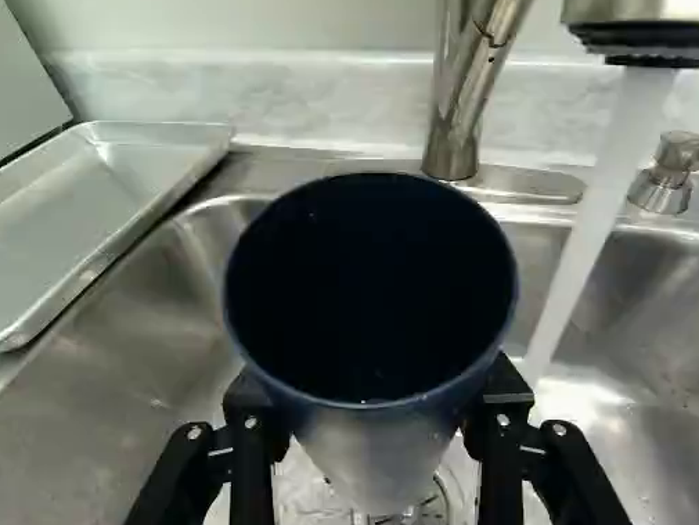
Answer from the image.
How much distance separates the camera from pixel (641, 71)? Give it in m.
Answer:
Looks like 0.082 m.
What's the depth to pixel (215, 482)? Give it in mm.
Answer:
113 mm from the camera.
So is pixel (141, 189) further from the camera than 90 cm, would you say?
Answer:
Nope
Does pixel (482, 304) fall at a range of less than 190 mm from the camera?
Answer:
Yep
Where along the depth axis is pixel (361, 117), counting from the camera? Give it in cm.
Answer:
Its depth is about 39.6 cm.
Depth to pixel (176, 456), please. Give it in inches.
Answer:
Looks like 4.4 in.
